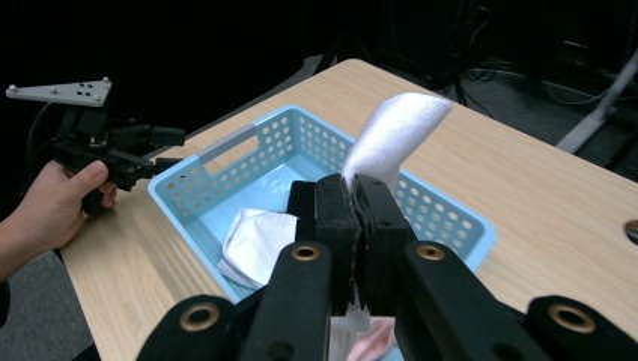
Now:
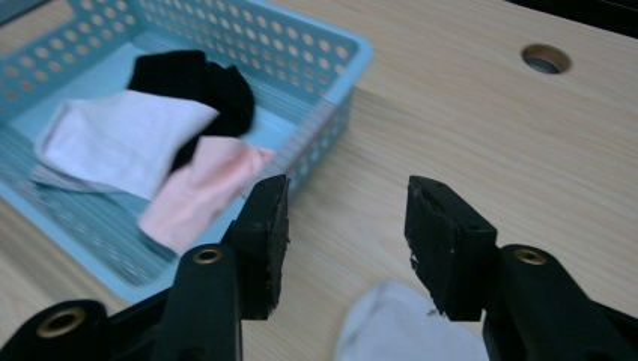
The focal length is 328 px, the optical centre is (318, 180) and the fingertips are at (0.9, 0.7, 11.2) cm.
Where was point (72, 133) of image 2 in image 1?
[248, 239]
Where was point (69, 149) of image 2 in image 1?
[245, 252]
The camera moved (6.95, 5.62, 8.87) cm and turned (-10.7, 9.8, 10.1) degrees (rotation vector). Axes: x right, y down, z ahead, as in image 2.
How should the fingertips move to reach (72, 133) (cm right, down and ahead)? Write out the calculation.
Match in image 1: (248, 239)
Lens distortion: small
Corrected for the turn = (248, 239) rotated by (10.7, -9.8, -10.1) degrees = (195, 195)
Shift in x = 195 - 72 = 123 px
Pixels from centre = 195 - 318 = -123 px
Depth = (focal length · move right - pixels from centre · move ahead) / shift = (328 · 6.95 - (-123) · 8.87) / 123 = (2279.6 - (-1091.01)) / 123 = 3370.61 / 123 = 27.4 cm
Right of the camera ≈ -20.7 cm
Down from the camera ≈ -4.0 cm
From the fingertips = (right, down, depth) - fingertips = (-20.7, -4.0, 27.4) - (0.9, 0.7, 11.2) = (-21.6, -4.7, 16.2) cm
Would closing now pinch that exact spot? no
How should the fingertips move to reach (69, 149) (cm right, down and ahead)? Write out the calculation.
Match in image 1: (245, 252)
Lens distortion: small
Corrected for the turn = (245, 252) rotated by (10.7, -9.8, -10.1) degrees = (195, 209)
Shift in x = 195 - 69 = 126 px
Pixels from centre = 195 - 318 = -123 px
Depth = (focal length · move right - pixels from centre · move ahead) / shift = (328 · 6.95 - (-123) · 8.87) / 126 = (2279.6 - (-1091.01)) / 126 = 3370.61 / 126 = 26.8 cm
Right of the camera = (x - centre x) · depth / focal length = (69 - 318) · 26.8 / 328 = -20.3 cm
Down from the camera = (y - centre y) · depth / focal length = (149 - 180) · 26.8 / 328 = -2.5 cm
From the fingertips = (right, down, depth) - fingertips = (-20.3, -2.5, 26.8) - (0.9, 0.7, 11.2) = (-21.2, -3.2, 15.6) cm
Would closing now pinch that exact spot? no
